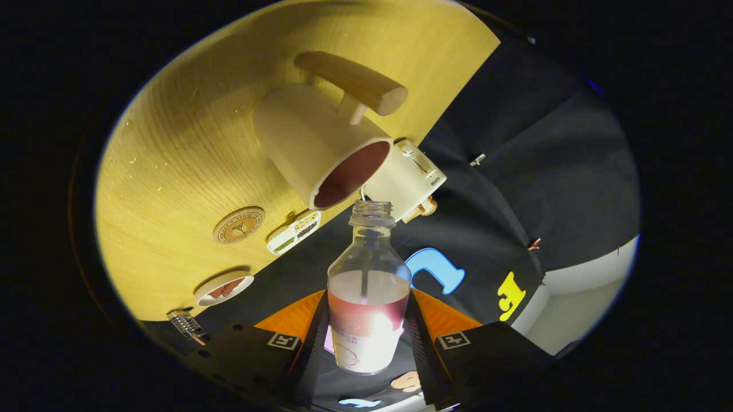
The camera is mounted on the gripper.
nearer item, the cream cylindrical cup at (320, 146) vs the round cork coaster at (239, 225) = cream cylindrical cup
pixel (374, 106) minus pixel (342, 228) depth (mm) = -648
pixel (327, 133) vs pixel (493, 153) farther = pixel (493, 153)
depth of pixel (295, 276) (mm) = 611
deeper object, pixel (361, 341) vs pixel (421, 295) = pixel (421, 295)
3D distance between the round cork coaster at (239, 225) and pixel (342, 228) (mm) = 527
